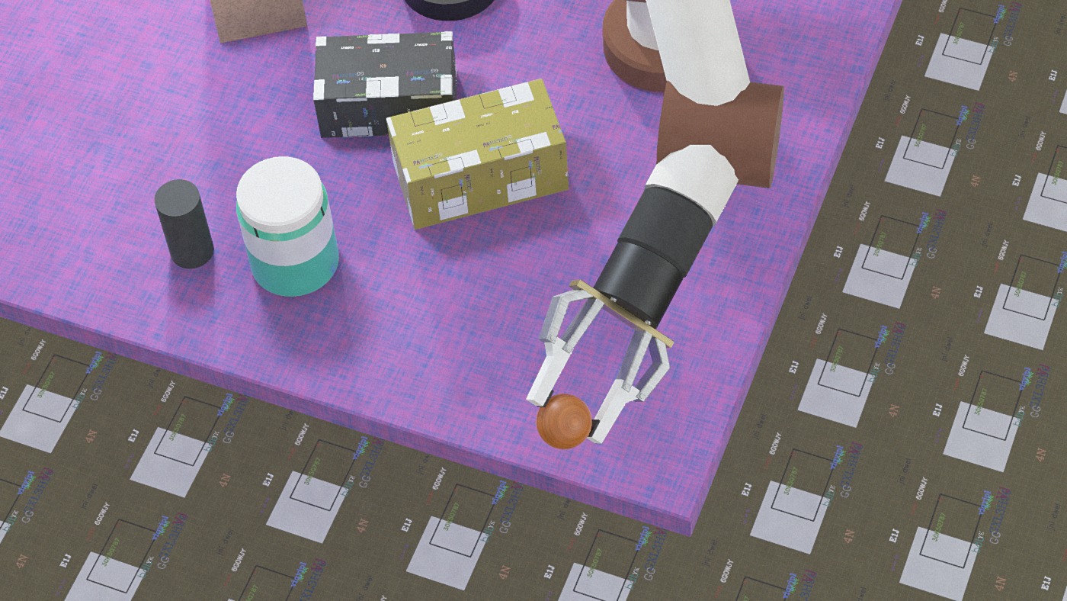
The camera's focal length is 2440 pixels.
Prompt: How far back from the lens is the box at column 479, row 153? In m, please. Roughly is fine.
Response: ~2.1 m

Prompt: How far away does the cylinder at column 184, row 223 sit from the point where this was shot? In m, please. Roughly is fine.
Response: ~2.0 m

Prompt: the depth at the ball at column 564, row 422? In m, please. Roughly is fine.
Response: ~1.8 m

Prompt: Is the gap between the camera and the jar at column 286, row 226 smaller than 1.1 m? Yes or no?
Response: no

